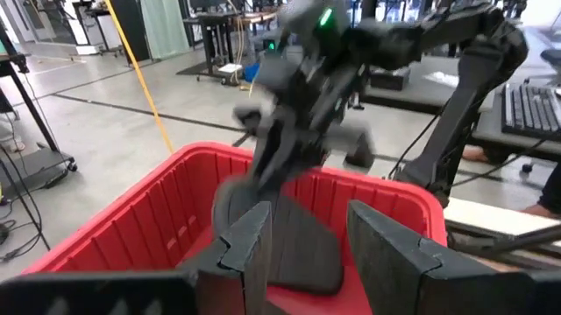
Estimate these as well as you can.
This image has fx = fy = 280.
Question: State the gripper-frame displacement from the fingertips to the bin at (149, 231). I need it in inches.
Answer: Left: 8.8 inches, down: 8.1 inches and forward: 11.3 inches.

